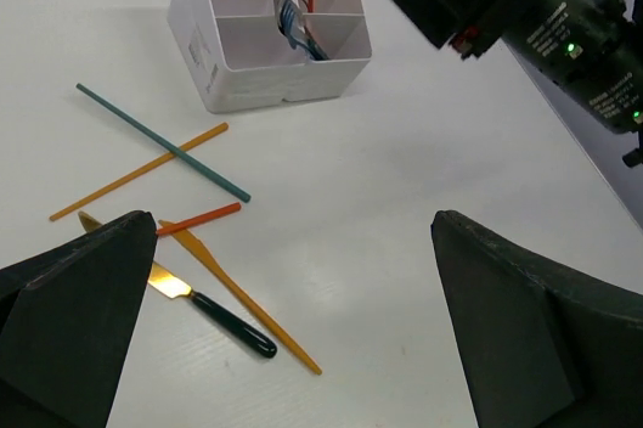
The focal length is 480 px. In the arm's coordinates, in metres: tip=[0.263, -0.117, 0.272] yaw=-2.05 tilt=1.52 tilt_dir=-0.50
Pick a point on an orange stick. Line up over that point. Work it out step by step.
Orange stick: at (219, 129)
Where the gripper would land: (160, 386)
Gap right in the image ≈ 0.015 m
Gap up in the image ≈ 0.240 m
Image right, in the arm's axes = (cos(yaw), sin(yaw)) = (cos(-2.05), sin(-2.05)) = (-0.461, -0.887)
Image up, in the arm's axes = (-sin(yaw), cos(yaw)) = (0.887, -0.461)
Move = gap right × image right + gap up × image up = 0.015 × (-0.461, -0.887) + 0.240 × (0.887, -0.461) = (0.206, -0.124) m
Target = tip + move = (0.263, -0.117) + (0.206, -0.124) = (0.469, -0.241) m
Distance to move = √(0.206² + (-0.124)²) = 0.240 m
Lined up before moving (within 0.02 m)? 0.240 ≥ 0.02, so no
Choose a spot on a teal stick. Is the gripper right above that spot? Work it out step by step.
Teal stick: at (208, 173)
Where the gripper would land: (160, 386)
Gap right in the image ≈ 0.011 m
Gap up in the image ≈ 0.185 m
Image right, in the arm's axes = (cos(yaw), sin(yaw)) = (cos(-2.05), sin(-2.05)) = (-0.461, -0.887)
Image up, in the arm's axes = (-sin(yaw), cos(yaw)) = (0.887, -0.461)
Move = gap right × image right + gap up × image up = 0.011 × (-0.461, -0.887) + 0.185 × (0.887, -0.461) = (0.159, -0.095) m
Target = tip + move = (0.263, -0.117) + (0.159, -0.095) = (0.422, -0.212) m
Distance to move = √(0.159² + (-0.095)²) = 0.185 m
Lined up (within 0.02 m)? 0.185 ≥ 0.02, so no
